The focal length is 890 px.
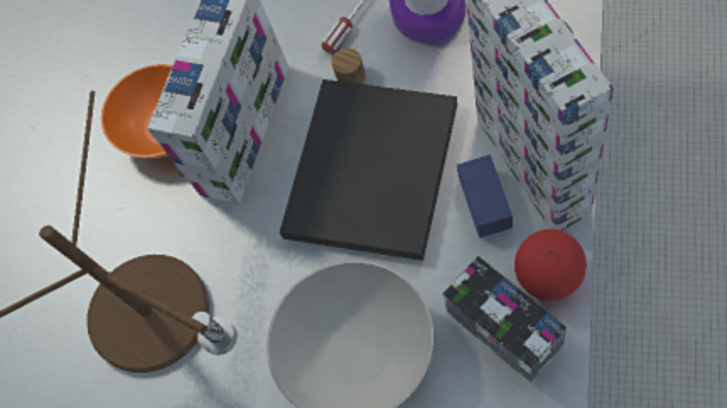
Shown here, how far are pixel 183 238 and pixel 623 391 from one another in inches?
35.31

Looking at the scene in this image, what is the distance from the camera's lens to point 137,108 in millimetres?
1225

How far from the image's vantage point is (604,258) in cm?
172.2

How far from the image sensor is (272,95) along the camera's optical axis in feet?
3.904

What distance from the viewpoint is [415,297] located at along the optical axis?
101.0 cm

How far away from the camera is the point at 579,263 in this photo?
0.979m

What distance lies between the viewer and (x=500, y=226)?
41.85 inches

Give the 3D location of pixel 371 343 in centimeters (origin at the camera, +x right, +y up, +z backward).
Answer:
(1.0, -16.3, -104.2)

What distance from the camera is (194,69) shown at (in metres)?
1.033

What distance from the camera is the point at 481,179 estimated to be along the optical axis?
1.071 metres

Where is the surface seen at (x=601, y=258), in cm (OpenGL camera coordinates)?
(46.7, -10.8, -172.3)

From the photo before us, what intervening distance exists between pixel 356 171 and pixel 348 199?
0.131ft

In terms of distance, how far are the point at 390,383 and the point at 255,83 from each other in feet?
1.333
